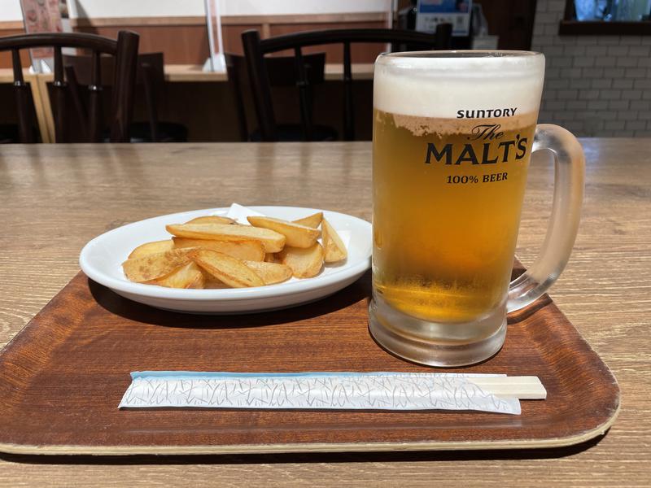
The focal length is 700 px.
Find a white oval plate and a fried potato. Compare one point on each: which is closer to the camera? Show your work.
White oval plate: at (223, 299), depth ~ 36.6 cm
Fried potato: at (229, 233), depth ~ 40.8 cm
Comparison: 36.6 < 40.8
Answer: white oval plate
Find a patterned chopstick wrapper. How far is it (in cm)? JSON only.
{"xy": [311, 390], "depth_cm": 32.6}
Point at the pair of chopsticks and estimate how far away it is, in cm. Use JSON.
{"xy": [511, 386], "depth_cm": 32.8}
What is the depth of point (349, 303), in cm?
41.6
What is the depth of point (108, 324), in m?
0.391
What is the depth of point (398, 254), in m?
0.362
